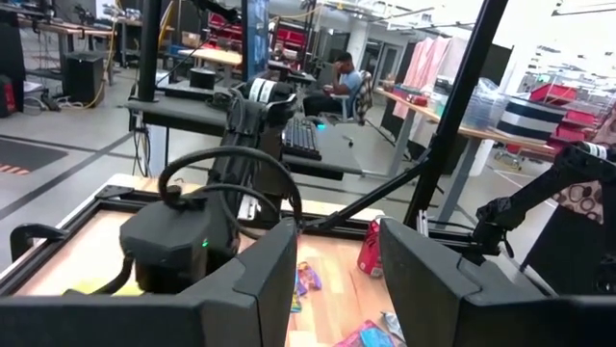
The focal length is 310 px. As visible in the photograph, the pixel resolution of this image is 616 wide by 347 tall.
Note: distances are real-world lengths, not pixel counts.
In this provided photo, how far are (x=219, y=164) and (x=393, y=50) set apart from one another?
5.241 meters

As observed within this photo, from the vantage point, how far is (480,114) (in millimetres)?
2104

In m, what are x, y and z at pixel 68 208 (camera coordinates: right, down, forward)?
(-1.577, 0.210, 2.011)

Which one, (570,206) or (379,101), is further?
(379,101)

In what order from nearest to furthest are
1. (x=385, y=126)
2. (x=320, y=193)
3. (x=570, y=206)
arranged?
(x=570, y=206) < (x=320, y=193) < (x=385, y=126)

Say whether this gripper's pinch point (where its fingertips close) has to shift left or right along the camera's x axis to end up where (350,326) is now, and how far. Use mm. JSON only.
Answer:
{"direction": "right", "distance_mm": 57}

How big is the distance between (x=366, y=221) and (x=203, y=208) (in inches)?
24.16

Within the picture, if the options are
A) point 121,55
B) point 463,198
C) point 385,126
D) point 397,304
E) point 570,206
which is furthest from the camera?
point 121,55

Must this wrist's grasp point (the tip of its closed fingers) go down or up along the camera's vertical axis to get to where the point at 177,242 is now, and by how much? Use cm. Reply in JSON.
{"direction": "down", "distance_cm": 3.0}

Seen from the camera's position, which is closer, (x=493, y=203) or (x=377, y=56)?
(x=493, y=203)

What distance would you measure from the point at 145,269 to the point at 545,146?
8.079 feet

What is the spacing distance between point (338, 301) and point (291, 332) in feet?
0.386

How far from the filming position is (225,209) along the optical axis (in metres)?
0.337

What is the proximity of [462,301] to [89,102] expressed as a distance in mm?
4846

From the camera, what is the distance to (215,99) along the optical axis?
110.6 centimetres

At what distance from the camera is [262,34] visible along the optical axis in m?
1.119

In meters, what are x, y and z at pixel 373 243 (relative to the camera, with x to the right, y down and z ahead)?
(0.128, 0.135, 0.630)

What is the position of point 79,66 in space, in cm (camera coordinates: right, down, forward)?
(-277.4, -131.1, 369.8)

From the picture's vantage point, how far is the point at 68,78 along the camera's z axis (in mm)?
3703

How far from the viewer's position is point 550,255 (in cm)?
219.3

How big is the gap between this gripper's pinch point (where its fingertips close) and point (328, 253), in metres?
0.609

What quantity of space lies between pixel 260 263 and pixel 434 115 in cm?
247.2

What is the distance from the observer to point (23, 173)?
7.443 ft

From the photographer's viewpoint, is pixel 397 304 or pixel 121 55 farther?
pixel 121 55

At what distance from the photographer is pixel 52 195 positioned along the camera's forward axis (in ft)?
6.931

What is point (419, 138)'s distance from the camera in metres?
3.880

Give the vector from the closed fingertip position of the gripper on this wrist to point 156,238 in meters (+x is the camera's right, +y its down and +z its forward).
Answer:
(-0.126, 0.028, 0.124)
